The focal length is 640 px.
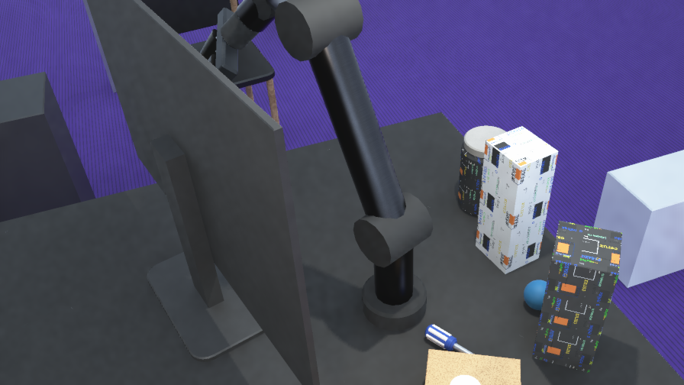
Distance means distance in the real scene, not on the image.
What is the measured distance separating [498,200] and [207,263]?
0.423m

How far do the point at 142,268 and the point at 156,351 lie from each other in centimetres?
17.5

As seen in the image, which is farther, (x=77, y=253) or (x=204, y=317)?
(x=77, y=253)

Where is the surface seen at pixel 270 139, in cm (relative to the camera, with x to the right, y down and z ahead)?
(-5.6, -4.2, 50.6)

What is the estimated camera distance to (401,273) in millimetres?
860

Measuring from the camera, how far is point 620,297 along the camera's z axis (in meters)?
2.089

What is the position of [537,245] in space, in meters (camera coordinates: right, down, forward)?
(0.296, 0.081, 0.975)

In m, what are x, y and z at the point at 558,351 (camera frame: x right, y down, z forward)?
(0.280, 0.206, 0.832)

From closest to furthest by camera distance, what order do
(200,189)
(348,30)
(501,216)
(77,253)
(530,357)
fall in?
(348,30), (200,189), (530,357), (501,216), (77,253)

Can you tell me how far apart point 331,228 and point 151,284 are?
30.2 centimetres

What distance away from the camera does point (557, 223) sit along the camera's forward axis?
2.377 meters

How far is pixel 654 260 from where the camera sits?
207.0cm

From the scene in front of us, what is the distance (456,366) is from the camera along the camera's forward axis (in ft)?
2.599

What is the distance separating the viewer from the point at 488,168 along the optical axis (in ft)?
3.008

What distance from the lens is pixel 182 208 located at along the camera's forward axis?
82.8 cm

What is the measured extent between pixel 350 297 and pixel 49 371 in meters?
0.435

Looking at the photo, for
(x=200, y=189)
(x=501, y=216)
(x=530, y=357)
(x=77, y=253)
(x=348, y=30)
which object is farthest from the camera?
(x=77, y=253)

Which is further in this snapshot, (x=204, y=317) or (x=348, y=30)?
(x=204, y=317)

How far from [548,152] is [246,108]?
19.45 inches

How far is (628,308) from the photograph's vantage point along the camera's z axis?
2.051 metres

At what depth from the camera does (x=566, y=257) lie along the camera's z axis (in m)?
0.743

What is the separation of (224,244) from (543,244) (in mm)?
516

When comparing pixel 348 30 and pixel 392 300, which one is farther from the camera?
pixel 392 300
